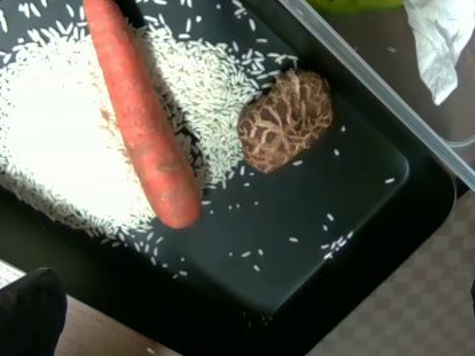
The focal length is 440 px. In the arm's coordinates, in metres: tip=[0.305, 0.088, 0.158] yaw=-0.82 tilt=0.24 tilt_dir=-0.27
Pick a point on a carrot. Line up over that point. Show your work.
Carrot: pixel (162, 167)
Spot straight below the gripper: (210, 101)
Offset right in the picture: about -0.029 m
Offset up in the picture: about -0.028 m
Picture right, in the arm's axes = (cos(yaw), sin(yaw)) = (cos(-0.82), sin(-0.82)) = (0.682, -0.731)
Picture up, in the arm's axes = (-sin(yaw), cos(yaw)) = (0.731, 0.682)
Move = offset right * picture right + offset up * picture up = -0.029 * (0.682, -0.731) + (-0.028) * (0.731, 0.682) = (-0.040, 0.002) m
Target = tip + move = (0.305, 0.088) + (-0.040, 0.002) = (0.265, 0.090) m
Length of the move = sqrt((-0.040)^2 + 0.002^2) = 0.040 m
Lined up before the move (within 0.02 m)? 0.040 >= 0.02, so no
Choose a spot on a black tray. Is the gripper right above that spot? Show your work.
Black tray: pixel (242, 317)
Spot straight below the gripper: (210, 101)
Offset right in the picture: about 0.017 m
Offset up in the picture: about -0.159 m
Picture right, in the arm's axes = (cos(yaw), sin(yaw)) = (cos(-0.82), sin(-0.82)) = (0.682, -0.731)
Picture up, in the arm's axes = (-sin(yaw), cos(yaw)) = (0.731, 0.682)
Move = offset right * picture right + offset up * picture up = 0.017 * (0.682, -0.731) + (-0.159) * (0.731, 0.682) = (-0.105, -0.121) m
Target = tip + move = (0.305, 0.088) + (-0.105, -0.121) = (0.200, -0.033) m
Length of the move = sqrt((-0.105)^2 + (-0.121)^2) = 0.160 m
Lined up (within 0.02 m)? 0.160 >= 0.02, so no
